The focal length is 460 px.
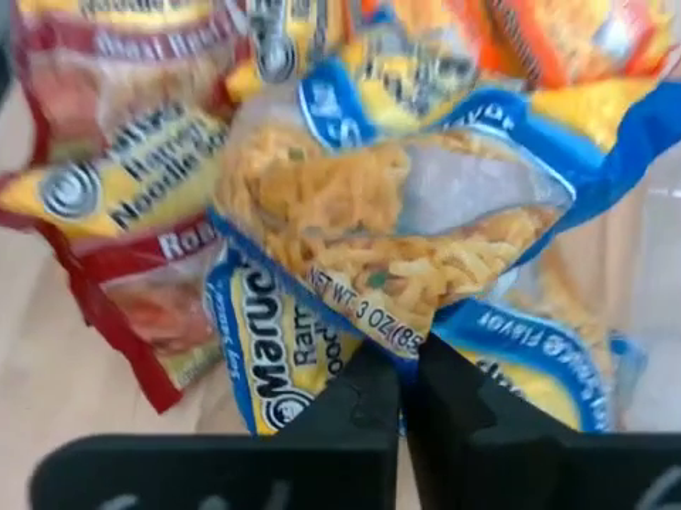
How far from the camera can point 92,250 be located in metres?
0.180

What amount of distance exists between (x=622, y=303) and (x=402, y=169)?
0.617ft

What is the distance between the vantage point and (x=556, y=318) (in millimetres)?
157

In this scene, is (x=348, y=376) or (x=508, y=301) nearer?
(x=348, y=376)

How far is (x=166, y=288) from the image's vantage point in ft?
0.610

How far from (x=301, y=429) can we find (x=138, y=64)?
0.220 meters

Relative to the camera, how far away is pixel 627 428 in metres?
0.208

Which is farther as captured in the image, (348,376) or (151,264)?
(151,264)

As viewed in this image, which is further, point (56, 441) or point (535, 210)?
point (56, 441)

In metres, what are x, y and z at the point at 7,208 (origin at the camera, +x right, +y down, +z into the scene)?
(-0.124, -0.017, 0.175)

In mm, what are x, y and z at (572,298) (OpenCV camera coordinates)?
(86, 16, 165)

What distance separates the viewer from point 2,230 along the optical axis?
230 millimetres

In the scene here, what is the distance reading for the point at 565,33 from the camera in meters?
0.211

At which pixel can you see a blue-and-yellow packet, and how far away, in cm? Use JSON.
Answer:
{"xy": [403, 213], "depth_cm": 9.6}

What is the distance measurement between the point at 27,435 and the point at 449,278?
204 millimetres

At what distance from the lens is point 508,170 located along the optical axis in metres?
0.097

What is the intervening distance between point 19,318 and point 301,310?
144 mm

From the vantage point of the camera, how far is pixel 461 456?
0.061 metres
